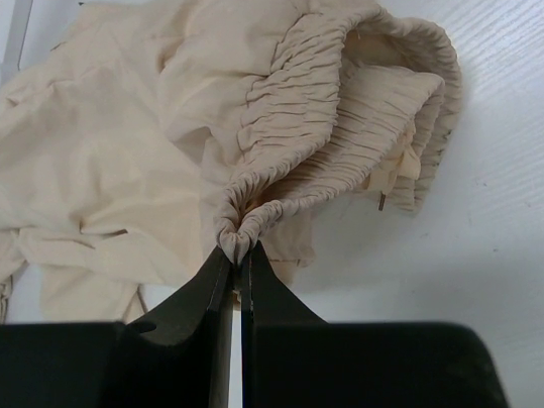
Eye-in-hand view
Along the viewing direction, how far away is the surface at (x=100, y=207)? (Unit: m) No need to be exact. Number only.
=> 0.38
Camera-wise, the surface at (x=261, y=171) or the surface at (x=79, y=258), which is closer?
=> surface at (x=261, y=171)
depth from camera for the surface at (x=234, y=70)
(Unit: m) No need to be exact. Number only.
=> 0.20
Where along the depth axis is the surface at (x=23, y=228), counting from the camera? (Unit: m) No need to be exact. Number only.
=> 0.46
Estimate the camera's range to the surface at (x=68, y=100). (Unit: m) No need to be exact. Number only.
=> 0.33
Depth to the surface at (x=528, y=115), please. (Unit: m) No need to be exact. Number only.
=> 0.23
